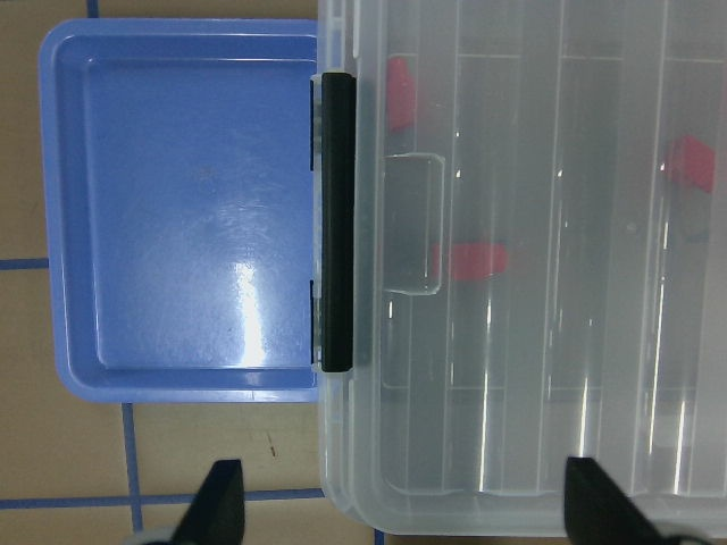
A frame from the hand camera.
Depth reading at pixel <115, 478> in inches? 20.2
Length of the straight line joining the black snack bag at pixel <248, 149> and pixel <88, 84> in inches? not visible
